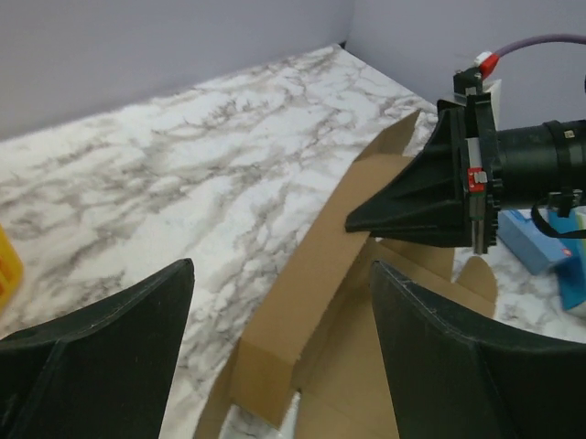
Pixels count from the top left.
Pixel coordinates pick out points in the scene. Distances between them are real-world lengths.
So how far is the spot at (166,375) from the spot at (15,389)? Answer: Approx. 67 millimeters
What depth would a depth sensor at the camera report for the spot at (216,202)? Answer: Approx. 458 millimeters
Distance from the spot at (216,202) to the spot at (344,412)? Answer: Approx. 281 millimeters
which is deeper the spot at (117,206) or the spot at (15,389) Answer: The spot at (117,206)
need distance the spot at (363,222) to the spot at (117,206) Answer: Approx. 321 millimeters
Tell me the distance from the viewpoint to the spot at (132,108). Answer: Approx. 564 millimeters
Depth of the spot at (166,375) from the viewer? Answer: Approx. 119 millimeters
